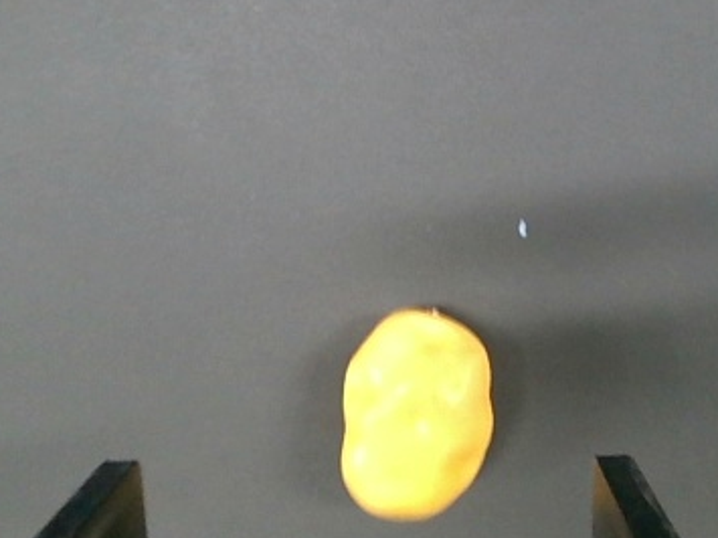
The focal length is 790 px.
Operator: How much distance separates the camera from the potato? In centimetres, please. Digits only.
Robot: 33.8
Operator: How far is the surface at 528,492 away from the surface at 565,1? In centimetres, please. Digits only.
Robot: 23.9
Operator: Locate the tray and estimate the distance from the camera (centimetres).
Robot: Can't see any tray
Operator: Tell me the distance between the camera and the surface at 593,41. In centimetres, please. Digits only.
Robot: 34.4
